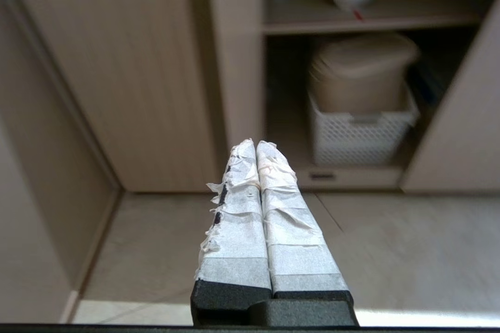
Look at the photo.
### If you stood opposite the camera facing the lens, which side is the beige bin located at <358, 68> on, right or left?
left

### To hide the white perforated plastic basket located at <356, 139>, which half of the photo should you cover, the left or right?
right

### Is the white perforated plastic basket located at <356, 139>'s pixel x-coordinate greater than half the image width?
yes

